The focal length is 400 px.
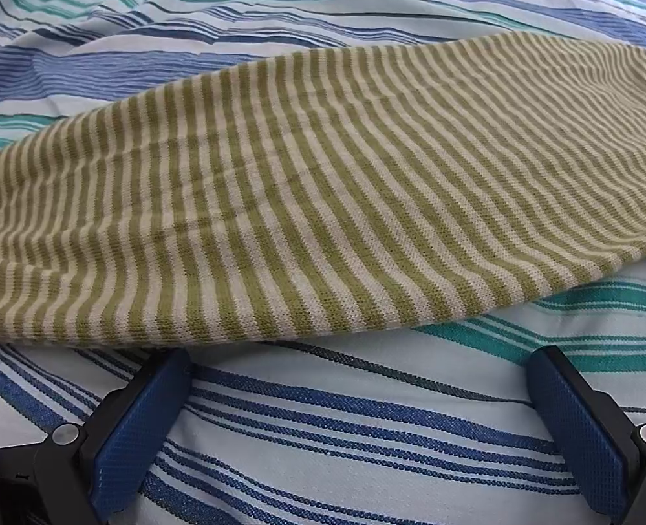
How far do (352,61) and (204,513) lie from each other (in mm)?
158

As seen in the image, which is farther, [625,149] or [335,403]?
[625,149]

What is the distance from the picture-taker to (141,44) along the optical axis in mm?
186

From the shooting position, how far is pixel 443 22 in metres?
0.185

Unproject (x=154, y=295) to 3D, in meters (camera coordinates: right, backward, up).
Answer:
(-0.042, -0.093, -0.009)

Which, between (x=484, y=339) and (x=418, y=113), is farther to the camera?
(x=418, y=113)

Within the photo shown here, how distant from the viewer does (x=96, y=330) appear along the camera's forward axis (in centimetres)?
8.6

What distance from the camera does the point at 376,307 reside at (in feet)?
0.288

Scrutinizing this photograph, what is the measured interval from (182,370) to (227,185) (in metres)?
0.054

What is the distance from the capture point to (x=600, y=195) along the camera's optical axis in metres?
0.104

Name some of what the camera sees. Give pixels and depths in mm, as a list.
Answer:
- spread sleeve [267,209]: 108 mm

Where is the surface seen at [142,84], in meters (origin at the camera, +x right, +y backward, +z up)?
(-0.086, -0.159, 0.081)

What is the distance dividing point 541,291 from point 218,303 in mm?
78

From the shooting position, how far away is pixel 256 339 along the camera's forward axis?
8.7 centimetres

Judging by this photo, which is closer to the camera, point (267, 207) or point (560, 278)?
point (560, 278)

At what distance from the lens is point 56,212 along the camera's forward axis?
11.6 cm

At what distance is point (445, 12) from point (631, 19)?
0.645ft

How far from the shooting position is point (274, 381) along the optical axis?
0.088 metres
